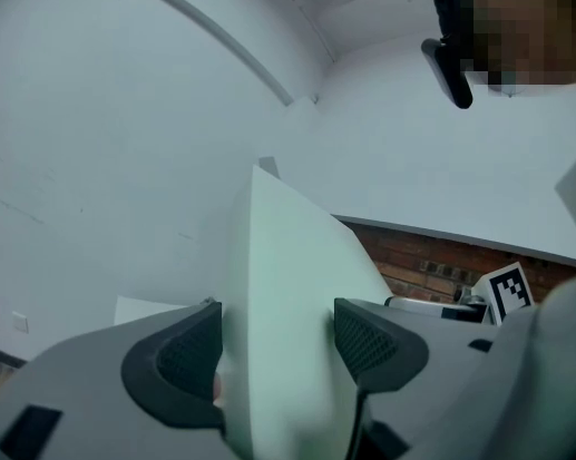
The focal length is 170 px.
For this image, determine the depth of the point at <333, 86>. 109.6 cm.
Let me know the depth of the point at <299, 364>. 7.1 cm.
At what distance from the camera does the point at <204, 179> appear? 75.3 cm.
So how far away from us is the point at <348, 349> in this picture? 7.6 cm.
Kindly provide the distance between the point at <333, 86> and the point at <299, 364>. 165.0 cm.
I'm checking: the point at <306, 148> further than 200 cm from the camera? No.
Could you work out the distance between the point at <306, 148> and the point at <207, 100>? 66.6 cm.
